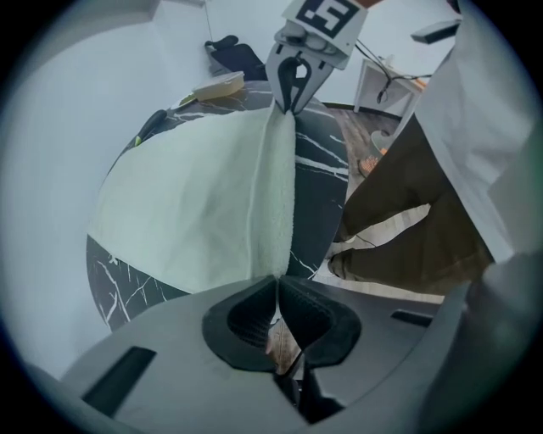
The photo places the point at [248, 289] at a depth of 0.083 m.
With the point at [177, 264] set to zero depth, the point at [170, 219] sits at 0.027 m.
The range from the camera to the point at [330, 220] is 0.121 m.
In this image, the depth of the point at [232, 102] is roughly 0.245 m.
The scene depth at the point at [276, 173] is 0.144 m.
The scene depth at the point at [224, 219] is 0.136 m.
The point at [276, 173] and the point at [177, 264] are 0.152 m apart.
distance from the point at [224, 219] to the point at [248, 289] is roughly 0.081 m
